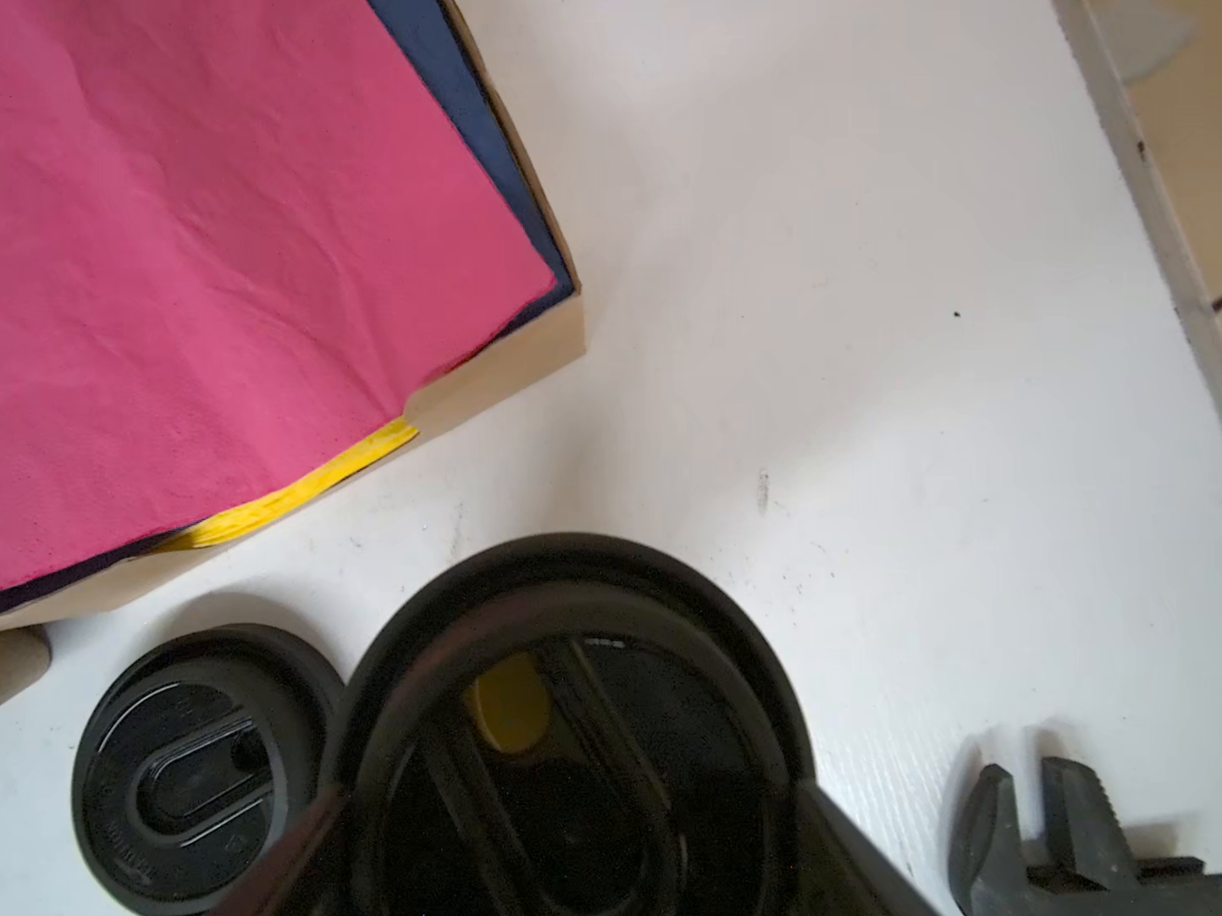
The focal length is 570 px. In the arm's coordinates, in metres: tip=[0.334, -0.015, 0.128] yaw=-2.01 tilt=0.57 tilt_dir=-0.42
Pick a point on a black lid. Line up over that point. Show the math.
Black lid: at (201, 743)
Where the gripper would land: (566, 680)
Error right in the image ~ -0.123 m
Error up in the image ~ -0.017 m
Image right, in the arm's axes = (cos(yaw), sin(yaw)) = (cos(-2.01), sin(-2.01)) = (-0.425, -0.905)
Image up, in the arm's axes = (-sin(yaw), cos(yaw)) = (0.905, -0.425)
Move = error right * image right + error up * image up = -0.123 * (-0.425, -0.905) + (-0.017) * (0.905, -0.425) = (0.037, 0.119) m
Target = tip + move = (0.334, -0.015) + (0.037, 0.119) = (0.371, 0.104) m
Length of the move = sqrt(0.037**2 + 0.119**2) = 0.125 m
Lined up before moving (within 0.02 m)? 0.125 >= 0.02, so no
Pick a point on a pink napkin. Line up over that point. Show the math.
Pink napkin: at (201, 232)
Where the gripper would land: (566, 680)
Error right in the image ~ -0.110 m
Error up in the image ~ 0.131 m
Image right, in the arm's axes = (cos(yaw), sin(yaw)) = (cos(-2.01), sin(-2.01)) = (-0.425, -0.905)
Image up, in the arm's axes = (-sin(yaw), cos(yaw)) = (0.905, -0.425)
Move = error right * image right + error up * image up = -0.110 * (-0.425, -0.905) + 0.131 * (0.905, -0.425) = (0.165, 0.044) m
Target = tip + move = (0.334, -0.015) + (0.165, 0.044) = (0.499, 0.029) m
Length of the move = sqrt(0.165**2 + 0.044**2) = 0.171 m
Lined up before moving (within 0.02 m)? 0.171 >= 0.02, so no
